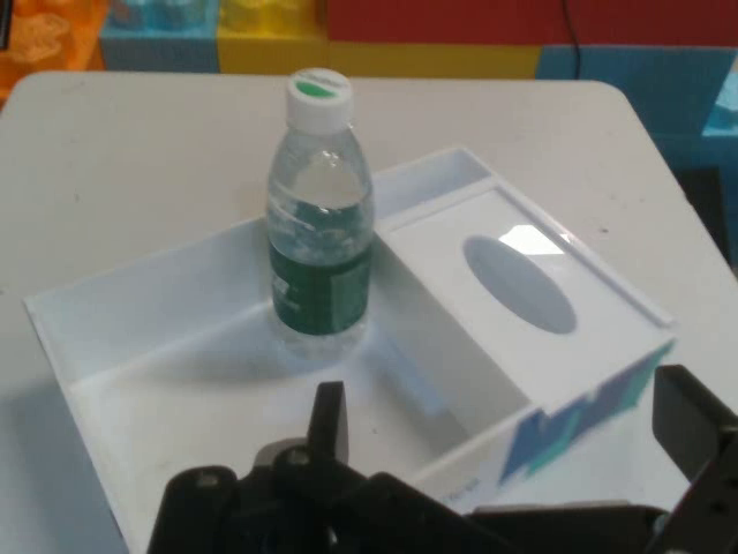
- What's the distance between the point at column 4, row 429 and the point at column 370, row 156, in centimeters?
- Straight line: 35.8 centimeters.
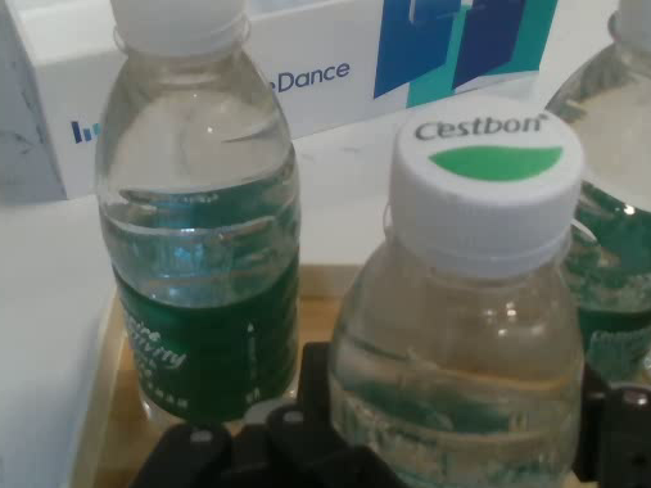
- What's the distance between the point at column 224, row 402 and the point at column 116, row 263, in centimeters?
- Straight line: 6.3 centimeters.
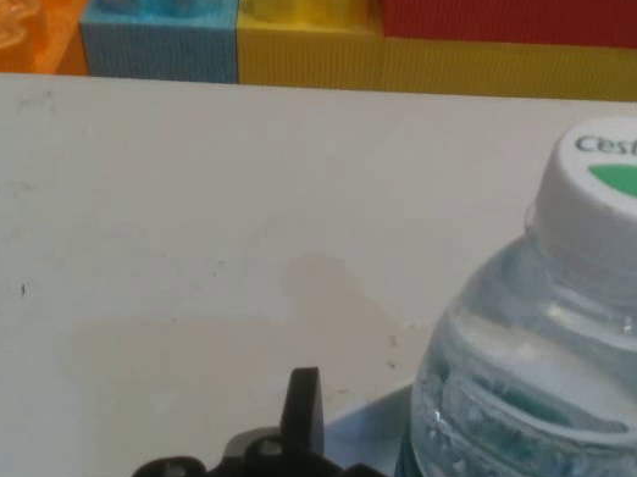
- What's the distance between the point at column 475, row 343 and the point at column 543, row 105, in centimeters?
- Straight line: 38.2 centimeters.
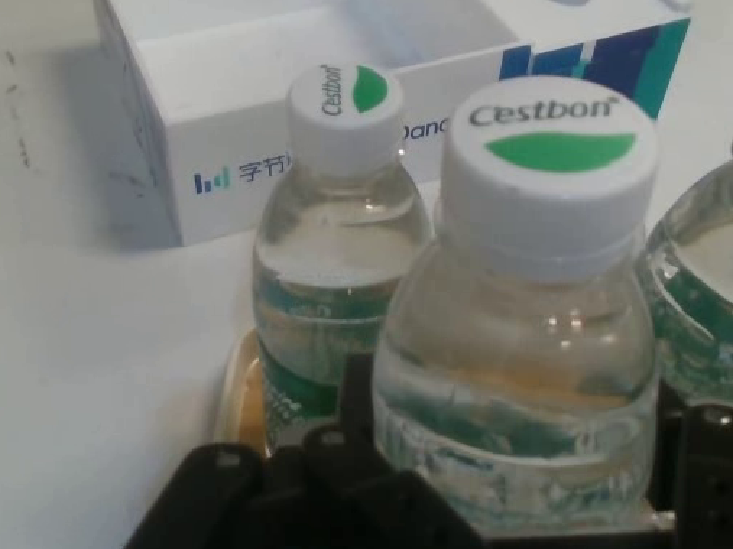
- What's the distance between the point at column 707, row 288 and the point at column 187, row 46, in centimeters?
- Straight line: 41.2 centimeters.
